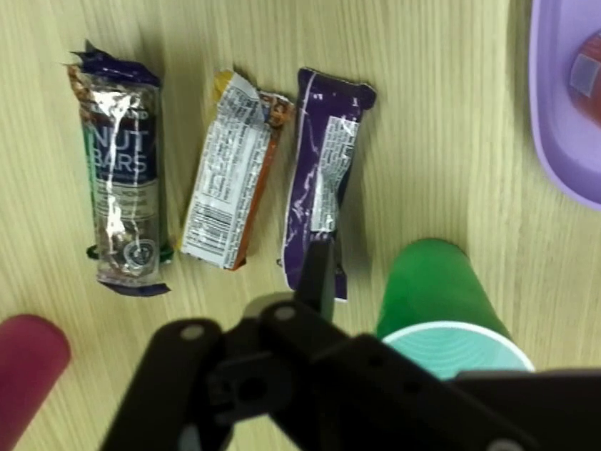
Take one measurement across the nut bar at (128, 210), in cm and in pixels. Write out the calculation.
True size: about 15.0 cm
Endpoints: (111, 56), (138, 296)
Apparent size = sqrt((138 - 111)^2 + (296 - 56)^2) = 242 px
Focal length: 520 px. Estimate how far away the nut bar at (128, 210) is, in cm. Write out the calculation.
Depth = focal length * true size / apparent size = 520 * 15.0 / 242 = 32.2 cm
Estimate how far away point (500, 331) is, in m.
0.230
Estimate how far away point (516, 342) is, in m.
0.381
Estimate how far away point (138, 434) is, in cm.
8.3
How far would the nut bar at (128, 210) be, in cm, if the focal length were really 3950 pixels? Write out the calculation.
Depth = focal length * true size / apparent size = 3950 * 15.0 / 242 = 244.8 cm
